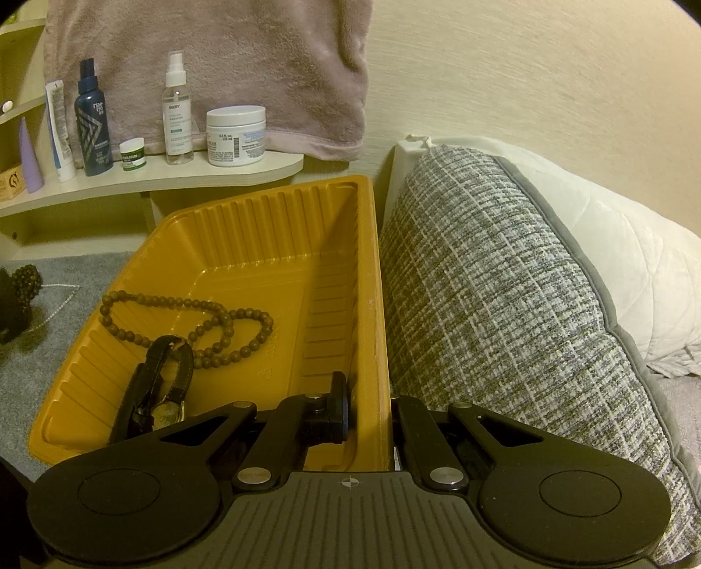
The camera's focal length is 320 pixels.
Q: How far off is point (x=93, y=302) from whoever took this picture, in cm?
A: 25.2 cm
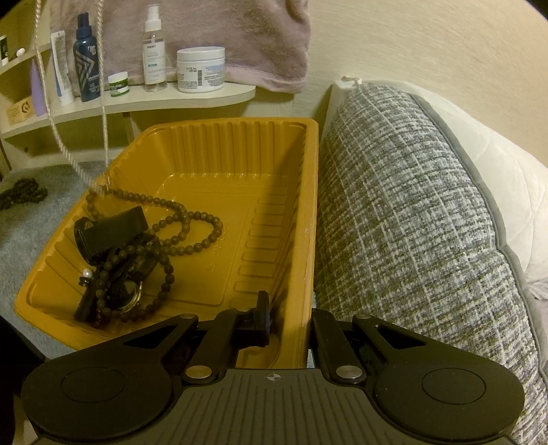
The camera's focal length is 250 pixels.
Q: How far off is point (x=419, y=38) from whoever took this picture, in cm?
A: 26.2 cm
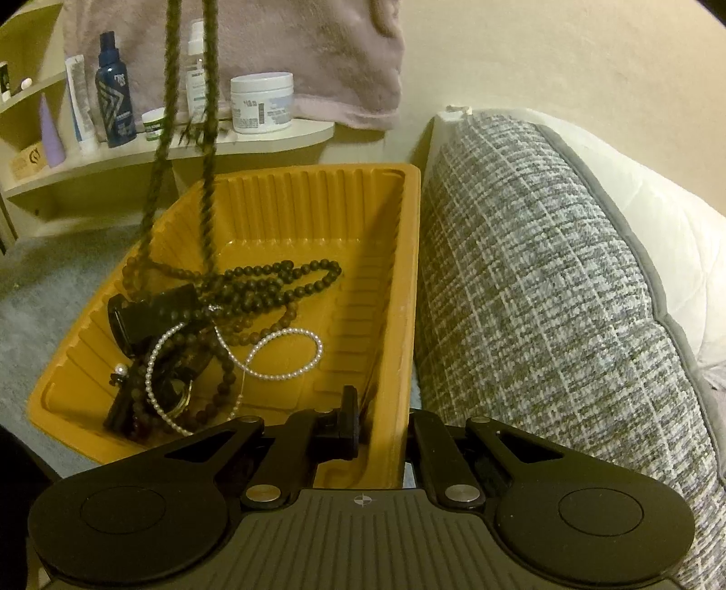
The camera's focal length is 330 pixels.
Q: How far off is point (x=215, y=187) from whoever took this picture, in cm?
A: 27.4 cm
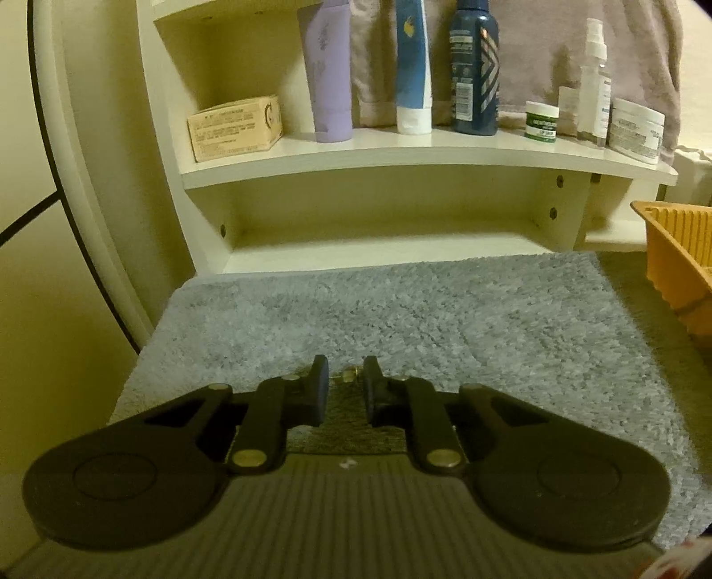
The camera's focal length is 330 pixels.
Q: How far off is point (x=470, y=335) from whoever took this picture, in cm?
A: 18.6 cm
